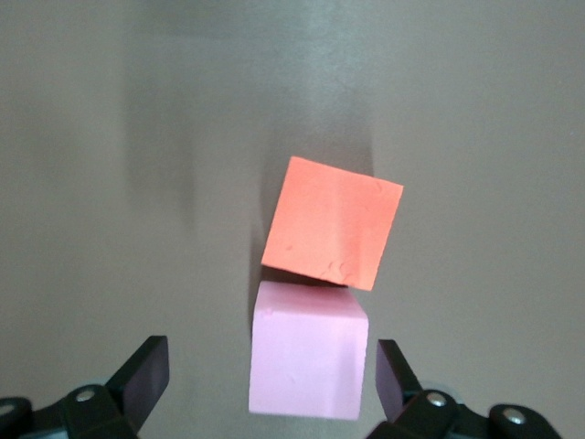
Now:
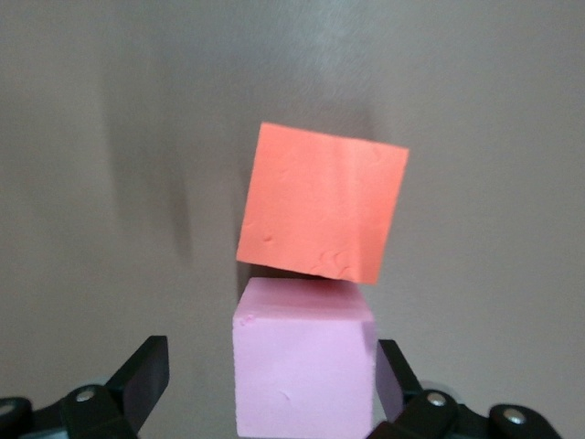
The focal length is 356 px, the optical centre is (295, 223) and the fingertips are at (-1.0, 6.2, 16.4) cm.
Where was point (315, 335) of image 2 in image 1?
[320, 328]
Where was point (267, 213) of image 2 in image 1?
[290, 227]
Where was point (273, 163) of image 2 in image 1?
[298, 188]
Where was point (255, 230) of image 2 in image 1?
[279, 241]
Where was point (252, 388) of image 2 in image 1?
[265, 370]
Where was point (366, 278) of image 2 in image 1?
[364, 285]
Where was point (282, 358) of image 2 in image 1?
[292, 347]
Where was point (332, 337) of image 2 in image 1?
[333, 331]
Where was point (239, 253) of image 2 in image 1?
[264, 258]
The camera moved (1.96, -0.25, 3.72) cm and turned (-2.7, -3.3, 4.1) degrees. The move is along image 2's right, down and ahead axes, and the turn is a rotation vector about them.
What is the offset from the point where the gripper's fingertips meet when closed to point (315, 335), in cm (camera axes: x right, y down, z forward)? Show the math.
Match in image 1: (320, 328)
Lens distortion: small
Corrected for the turn = (320, 328) rotated by (2.7, 3.3, -4.1) degrees = (347, 308)
Disparity in x = 347 - 315 = 32 px
Pixels from centre = 347 - 295 = 52 px
Depth = (focal length · move right - pixels from centre · move ahead) / disparity = (356 · 1.96 - 52 · 3.72) / 32 = (697.76 - 193.44) / 32 = 504.32 / 32 = 15.8 cm
Right of the camera = (x - centre x) · depth / focal length = (315 - 295) · 15.8 / 356 = 0.9 cm
Down from the camera = (y - centre y) · depth / focal length = (335 - 223) · 15.8 / 356 = 5.0 cm
Offset = (right, down, depth) - fingertips = (0.9, 5.0, 15.8) - (-1.0, 6.2, 16.4) = (1.9, -1.2, -0.6) cm
If I closed now, would that point be between the fingertips? maybe
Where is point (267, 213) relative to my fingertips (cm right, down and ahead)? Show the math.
Match in image 1: (290, 227)
Lens distortion: small
Corrected for the turn = (290, 227) rotated by (2.7, 3.3, -4.1) degrees = (310, 210)
Disparity in x = 310 - 267 = 43 px
Pixels from centre = 310 - 295 = 15 px
Depth = (focal length · move right - pixels from centre · move ahead) / disparity = (356 · 1.96 - 15 · 3.72) / 43 = (697.76 - 55.8) / 43 = 641.96 / 43 = 14.9 cm
Right of the camera = (x - centre x) · depth / focal length = (267 - 295) · 14.9 / 356 = -1.2 cm
Down from the camera = (y - centre y) · depth / focal length = (213 - 223) · 14.9 / 356 = -0.4 cm
Offset = (right, down, depth) - fingertips = (-1.2, -0.4, 14.9) - (-1.0, 6.2, 16.4) = (-0.2, -6.6, -1.5) cm
If I closed now, would that point be between the fingertips? no
